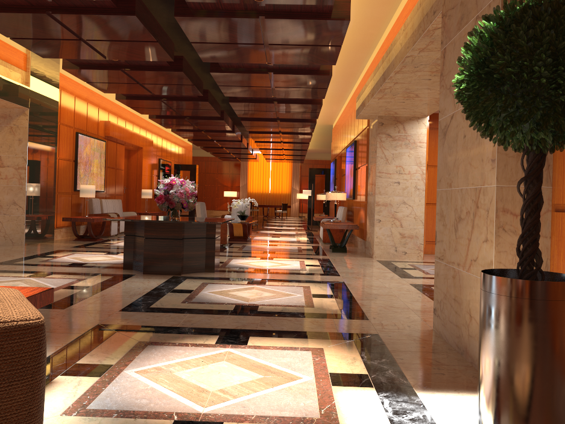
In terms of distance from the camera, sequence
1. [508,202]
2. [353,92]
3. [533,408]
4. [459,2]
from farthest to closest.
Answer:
[353,92]
[459,2]
[508,202]
[533,408]

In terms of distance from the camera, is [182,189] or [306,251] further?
[306,251]

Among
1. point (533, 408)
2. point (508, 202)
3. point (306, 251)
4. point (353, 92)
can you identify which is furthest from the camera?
point (353, 92)

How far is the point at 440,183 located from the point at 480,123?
7.47 ft

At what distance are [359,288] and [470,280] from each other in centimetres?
301

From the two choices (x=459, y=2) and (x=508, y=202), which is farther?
(x=459, y=2)

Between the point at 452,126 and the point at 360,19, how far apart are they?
5496mm

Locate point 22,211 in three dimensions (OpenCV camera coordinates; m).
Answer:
(-5.20, -0.01, 10.65)

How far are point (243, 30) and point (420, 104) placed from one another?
3492 millimetres

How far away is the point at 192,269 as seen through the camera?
7.50m

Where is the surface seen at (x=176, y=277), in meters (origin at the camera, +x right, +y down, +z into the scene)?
(-1.40, 0.86, 7.12)

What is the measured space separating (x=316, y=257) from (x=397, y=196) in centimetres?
193

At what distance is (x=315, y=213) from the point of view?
34902mm

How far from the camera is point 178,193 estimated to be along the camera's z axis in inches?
301

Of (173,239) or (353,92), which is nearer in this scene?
(173,239)

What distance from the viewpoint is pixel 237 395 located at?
2.92m

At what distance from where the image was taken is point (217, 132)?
59.5 ft

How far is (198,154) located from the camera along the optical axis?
3496 centimetres

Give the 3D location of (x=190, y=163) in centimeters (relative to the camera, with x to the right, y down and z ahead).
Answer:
(-483, -258, 2807)

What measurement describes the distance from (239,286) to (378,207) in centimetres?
452

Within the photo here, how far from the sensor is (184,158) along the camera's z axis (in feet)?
86.3

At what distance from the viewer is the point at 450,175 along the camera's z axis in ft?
13.8

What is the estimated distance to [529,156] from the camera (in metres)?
2.25
